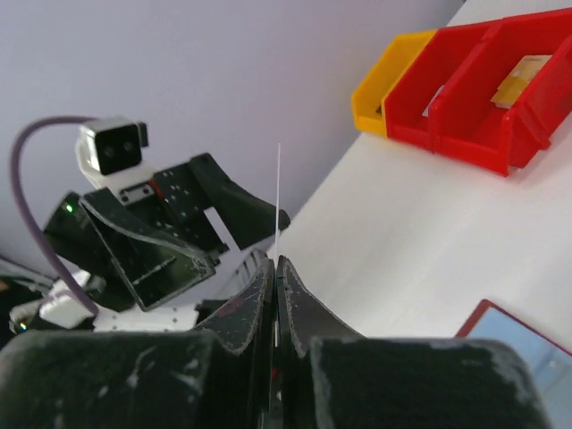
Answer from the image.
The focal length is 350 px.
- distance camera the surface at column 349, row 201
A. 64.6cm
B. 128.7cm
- A.
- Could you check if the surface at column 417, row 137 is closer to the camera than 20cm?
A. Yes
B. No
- B.
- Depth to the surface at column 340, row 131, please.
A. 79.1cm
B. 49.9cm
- A.
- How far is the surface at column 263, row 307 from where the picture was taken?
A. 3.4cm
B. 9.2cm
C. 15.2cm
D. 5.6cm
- B.
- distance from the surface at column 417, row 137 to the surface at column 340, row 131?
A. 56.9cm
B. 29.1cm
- B.
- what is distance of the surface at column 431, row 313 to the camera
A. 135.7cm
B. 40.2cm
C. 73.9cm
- B.
